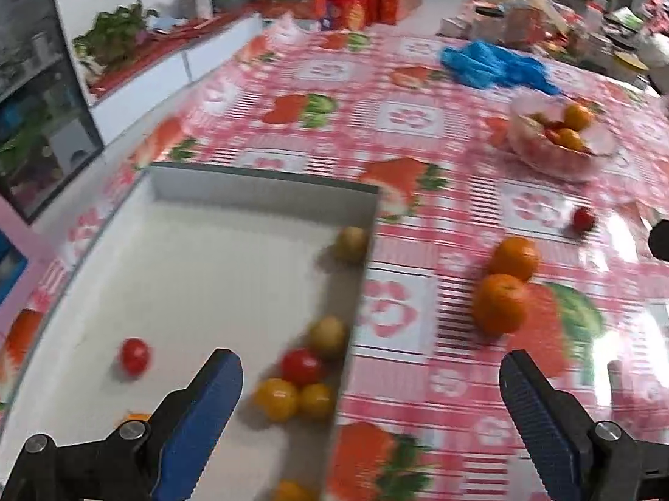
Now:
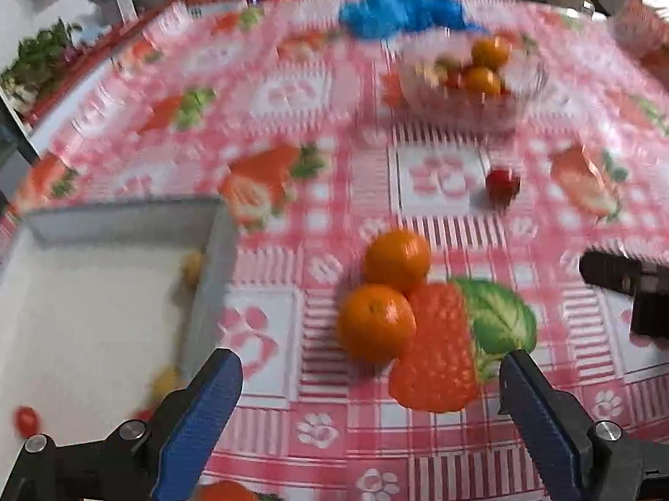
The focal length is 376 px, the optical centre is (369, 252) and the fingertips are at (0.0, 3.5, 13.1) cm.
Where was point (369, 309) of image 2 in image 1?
[502, 290]
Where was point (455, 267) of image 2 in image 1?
[547, 276]
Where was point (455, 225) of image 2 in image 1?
[547, 246]
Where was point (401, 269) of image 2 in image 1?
[521, 266]
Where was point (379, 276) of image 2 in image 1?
[504, 269]
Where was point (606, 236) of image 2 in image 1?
[653, 272]
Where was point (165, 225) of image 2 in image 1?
[317, 202]
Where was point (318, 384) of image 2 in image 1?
[449, 346]
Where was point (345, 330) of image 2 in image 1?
[483, 304]
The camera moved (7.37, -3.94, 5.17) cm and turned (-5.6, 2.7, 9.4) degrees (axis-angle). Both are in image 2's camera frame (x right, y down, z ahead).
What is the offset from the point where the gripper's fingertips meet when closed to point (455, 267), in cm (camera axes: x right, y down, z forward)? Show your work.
Match in image 1: (547, 276)
Lens distortion: too large to triangulate
Estimated depth ≈ 22.2 cm
Right of the camera = (x − centre x) × depth / focal length = (455 − 369) × 22.2 / 376 = 5.1 cm
Down from the camera = (y − centre y) × depth / focal length = (267 − 252) × 22.2 / 376 = 0.9 cm
Offset = (right, down, depth) − fingertips = (5.1, 0.9, 22.2) − (0.0, 3.5, 13.1) = (5.1, -2.6, 9.1) cm
Between the fingers? no
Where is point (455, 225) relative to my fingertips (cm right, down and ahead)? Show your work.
Match in image 1: (547, 246)
Lens distortion: too large to triangulate
Estimated depth ≈ 24.0 cm
Right of the camera = (x − centre x) × depth / focal length = (455 − 369) × 24.0 / 376 = 5.5 cm
Down from the camera = (y − centre y) × depth / focal length = (225 − 252) × 24.0 / 376 = -1.7 cm
Offset = (right, down, depth) − fingertips = (5.5, -1.7, 24.0) − (0.0, 3.5, 13.1) = (5.5, -5.2, 10.9) cm
Between the fingers? no
